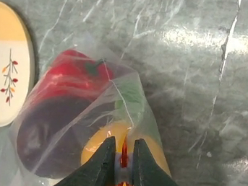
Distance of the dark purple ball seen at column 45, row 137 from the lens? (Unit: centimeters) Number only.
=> 23.8
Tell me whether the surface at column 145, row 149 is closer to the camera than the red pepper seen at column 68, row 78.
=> yes
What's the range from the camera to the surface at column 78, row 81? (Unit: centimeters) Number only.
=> 27.9
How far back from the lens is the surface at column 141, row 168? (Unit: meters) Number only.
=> 0.100
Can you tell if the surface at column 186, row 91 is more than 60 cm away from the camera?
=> no
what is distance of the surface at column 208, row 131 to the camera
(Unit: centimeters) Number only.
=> 28.6
